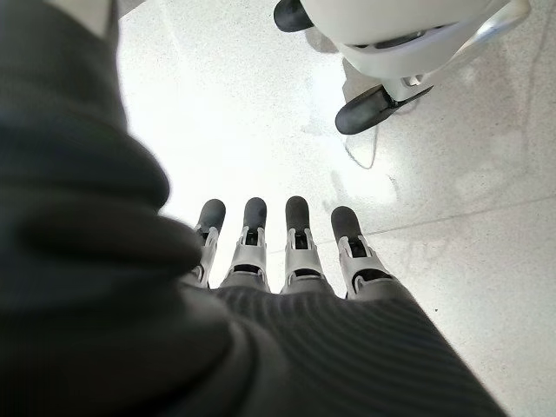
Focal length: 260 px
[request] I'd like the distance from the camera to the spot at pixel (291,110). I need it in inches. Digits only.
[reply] 24.3
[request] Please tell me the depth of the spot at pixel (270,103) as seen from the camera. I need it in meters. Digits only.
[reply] 0.629
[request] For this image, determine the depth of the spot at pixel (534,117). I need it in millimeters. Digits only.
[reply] 486
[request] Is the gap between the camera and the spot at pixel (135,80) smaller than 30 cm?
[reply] no
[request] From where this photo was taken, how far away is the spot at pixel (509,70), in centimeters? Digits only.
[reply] 48.6
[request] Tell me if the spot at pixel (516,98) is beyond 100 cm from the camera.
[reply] no
